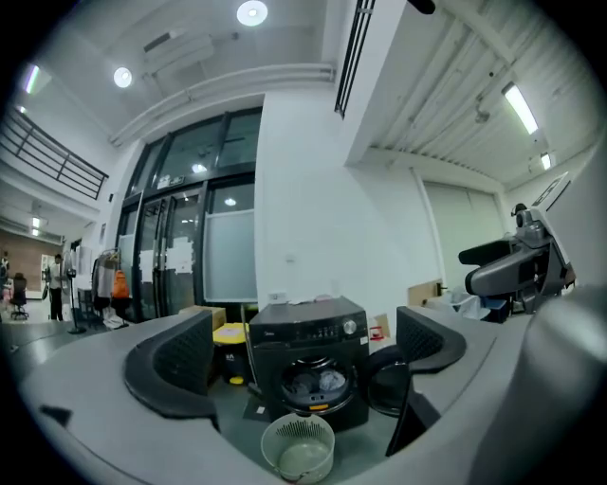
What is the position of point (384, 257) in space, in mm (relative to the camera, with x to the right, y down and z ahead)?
(905, 189, 1541)

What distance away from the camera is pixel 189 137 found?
2.137 metres

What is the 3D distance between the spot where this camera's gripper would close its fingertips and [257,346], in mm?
710

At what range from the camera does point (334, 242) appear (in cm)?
153.7

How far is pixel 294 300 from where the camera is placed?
1038 millimetres

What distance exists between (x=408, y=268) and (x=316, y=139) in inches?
82.13

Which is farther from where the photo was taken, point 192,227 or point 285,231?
point 192,227

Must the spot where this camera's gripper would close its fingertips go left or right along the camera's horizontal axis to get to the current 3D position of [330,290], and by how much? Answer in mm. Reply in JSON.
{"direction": "right", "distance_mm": 177}

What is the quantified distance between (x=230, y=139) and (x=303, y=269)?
2.679m

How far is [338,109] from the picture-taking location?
182.7 centimetres

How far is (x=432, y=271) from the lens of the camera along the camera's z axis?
1550 millimetres

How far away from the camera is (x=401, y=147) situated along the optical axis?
5.347 ft

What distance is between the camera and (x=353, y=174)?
1.687 metres

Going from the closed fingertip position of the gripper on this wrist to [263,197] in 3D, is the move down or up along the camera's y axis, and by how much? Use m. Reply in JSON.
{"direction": "up", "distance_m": 0.551}

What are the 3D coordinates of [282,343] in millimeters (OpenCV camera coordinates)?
(-115, 488, 592)

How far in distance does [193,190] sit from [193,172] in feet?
1.111

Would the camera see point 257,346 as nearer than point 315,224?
Yes

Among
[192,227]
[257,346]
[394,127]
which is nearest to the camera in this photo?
[257,346]

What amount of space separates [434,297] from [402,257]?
2.294 ft

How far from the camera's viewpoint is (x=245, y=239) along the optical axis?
5.878 feet

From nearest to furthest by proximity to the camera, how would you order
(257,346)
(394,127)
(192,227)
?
(257,346), (394,127), (192,227)

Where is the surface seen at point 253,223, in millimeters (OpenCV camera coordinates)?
(-698, -237, 1830)

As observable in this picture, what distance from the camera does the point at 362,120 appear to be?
1.069 meters

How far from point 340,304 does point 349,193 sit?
1.289m

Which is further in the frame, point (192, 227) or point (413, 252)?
point (192, 227)

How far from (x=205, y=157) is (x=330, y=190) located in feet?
7.529

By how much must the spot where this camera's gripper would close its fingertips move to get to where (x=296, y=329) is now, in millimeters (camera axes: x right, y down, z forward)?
(-55, 361, 500)
